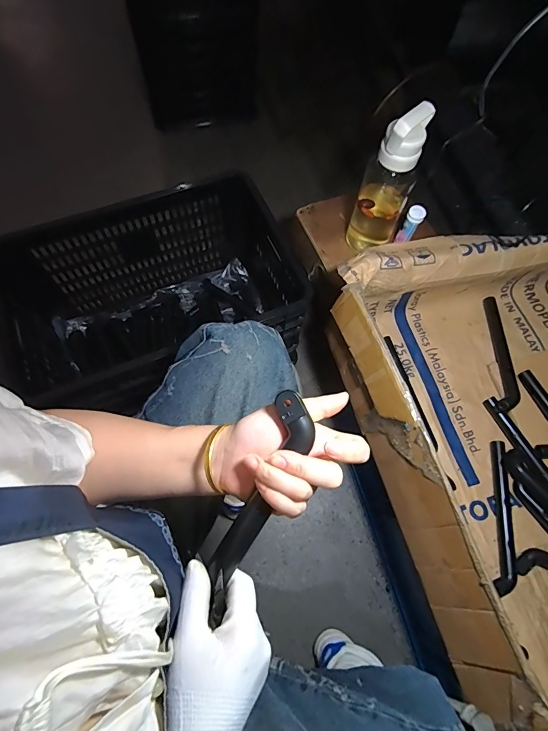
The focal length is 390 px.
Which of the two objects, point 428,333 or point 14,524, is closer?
point 14,524

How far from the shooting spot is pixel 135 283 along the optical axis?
1.003m

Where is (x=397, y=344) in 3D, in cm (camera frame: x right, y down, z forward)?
(24.0, -4.1, 75.7)

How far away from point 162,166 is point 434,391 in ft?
4.175

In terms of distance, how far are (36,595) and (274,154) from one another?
4.751 feet

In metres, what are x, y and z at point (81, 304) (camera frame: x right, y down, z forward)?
(-0.479, -0.153, 0.971)

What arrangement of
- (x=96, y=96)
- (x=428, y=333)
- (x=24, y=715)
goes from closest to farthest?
(x=24, y=715), (x=428, y=333), (x=96, y=96)

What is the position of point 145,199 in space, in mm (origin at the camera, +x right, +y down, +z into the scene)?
(-256, -331, 780)

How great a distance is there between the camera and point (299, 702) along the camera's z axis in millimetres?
412

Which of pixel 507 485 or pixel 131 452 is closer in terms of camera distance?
pixel 131 452

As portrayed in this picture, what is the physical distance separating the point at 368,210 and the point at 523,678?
0.725m

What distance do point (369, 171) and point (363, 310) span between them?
279 millimetres

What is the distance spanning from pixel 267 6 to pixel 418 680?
1991mm

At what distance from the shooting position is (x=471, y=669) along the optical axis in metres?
0.540

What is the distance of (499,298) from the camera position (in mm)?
783

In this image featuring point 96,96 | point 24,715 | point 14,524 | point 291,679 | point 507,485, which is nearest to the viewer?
point 24,715

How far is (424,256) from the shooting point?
0.674 m

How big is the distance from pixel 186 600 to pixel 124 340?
0.734 meters

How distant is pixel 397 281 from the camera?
0.684 metres

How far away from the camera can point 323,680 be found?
0.445 metres

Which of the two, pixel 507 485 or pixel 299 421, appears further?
pixel 507 485

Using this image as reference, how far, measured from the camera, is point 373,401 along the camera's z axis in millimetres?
632

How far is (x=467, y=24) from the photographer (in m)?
1.041
